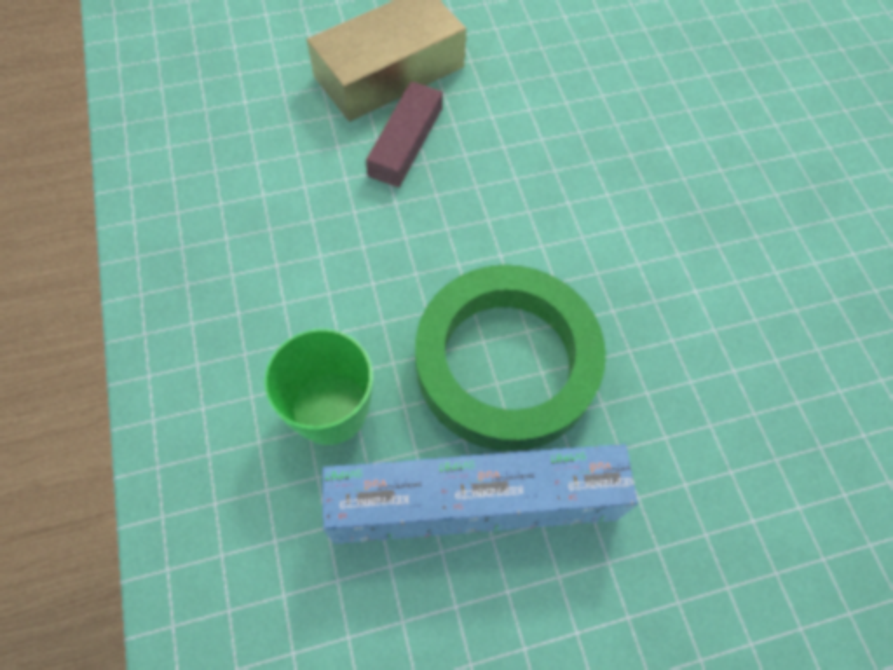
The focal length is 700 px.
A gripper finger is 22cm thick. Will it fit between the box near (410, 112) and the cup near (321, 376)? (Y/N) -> N.
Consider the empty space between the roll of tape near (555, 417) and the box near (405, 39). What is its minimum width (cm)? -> 16
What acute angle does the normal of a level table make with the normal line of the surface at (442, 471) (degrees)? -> 0
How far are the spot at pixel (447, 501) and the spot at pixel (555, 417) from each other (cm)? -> 8
